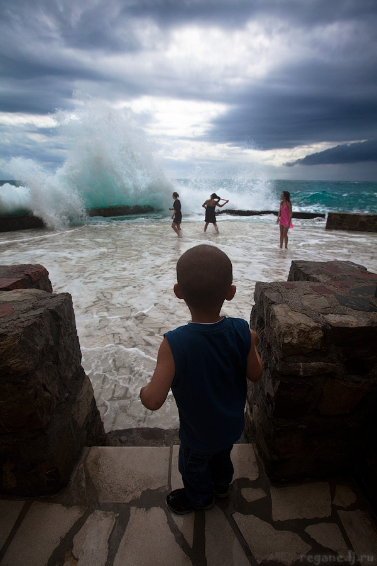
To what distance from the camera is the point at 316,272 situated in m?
2.25

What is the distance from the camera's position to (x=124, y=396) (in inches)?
104

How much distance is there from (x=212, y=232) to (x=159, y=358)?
10.6 m

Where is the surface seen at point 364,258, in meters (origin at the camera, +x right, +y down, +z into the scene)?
(4.63, -0.65, 7.54)

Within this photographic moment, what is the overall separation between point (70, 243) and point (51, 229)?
417cm

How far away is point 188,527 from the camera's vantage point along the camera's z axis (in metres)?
1.30

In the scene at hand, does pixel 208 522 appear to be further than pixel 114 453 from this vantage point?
No

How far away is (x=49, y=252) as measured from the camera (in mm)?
8062

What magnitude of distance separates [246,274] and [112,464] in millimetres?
4776

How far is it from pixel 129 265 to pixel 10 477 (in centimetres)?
553

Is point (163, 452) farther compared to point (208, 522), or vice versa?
point (163, 452)

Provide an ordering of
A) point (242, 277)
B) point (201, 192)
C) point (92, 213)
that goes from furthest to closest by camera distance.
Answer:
1. point (201, 192)
2. point (92, 213)
3. point (242, 277)

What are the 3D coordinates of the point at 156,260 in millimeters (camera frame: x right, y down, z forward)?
(-798, -577, 7180)

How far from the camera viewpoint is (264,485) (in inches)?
59.2

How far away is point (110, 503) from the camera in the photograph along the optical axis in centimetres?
141

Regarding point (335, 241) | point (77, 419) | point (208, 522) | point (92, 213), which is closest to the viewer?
point (208, 522)

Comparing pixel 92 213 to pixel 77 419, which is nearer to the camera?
pixel 77 419

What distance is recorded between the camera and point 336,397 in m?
1.34

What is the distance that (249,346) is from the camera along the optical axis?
1.13 m

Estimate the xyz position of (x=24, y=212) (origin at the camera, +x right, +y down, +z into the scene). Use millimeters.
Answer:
(-7578, -3260, 13172)

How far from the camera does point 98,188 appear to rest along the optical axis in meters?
18.3

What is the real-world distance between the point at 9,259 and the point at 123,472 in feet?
24.6

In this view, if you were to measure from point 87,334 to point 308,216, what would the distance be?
1527cm
